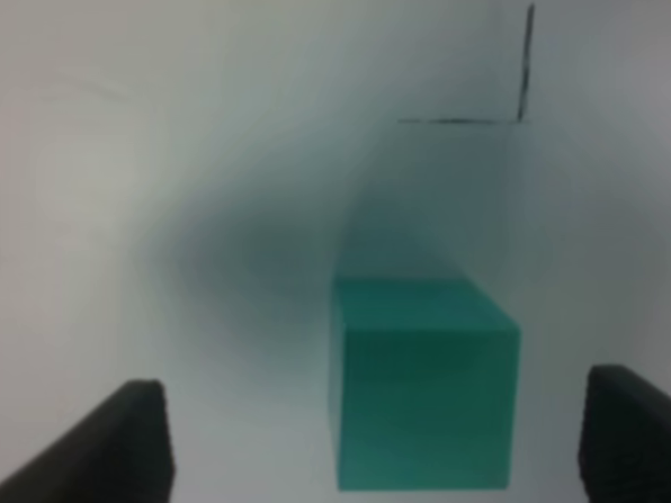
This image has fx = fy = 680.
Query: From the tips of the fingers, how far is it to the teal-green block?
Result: Approx. 1.2 inches.
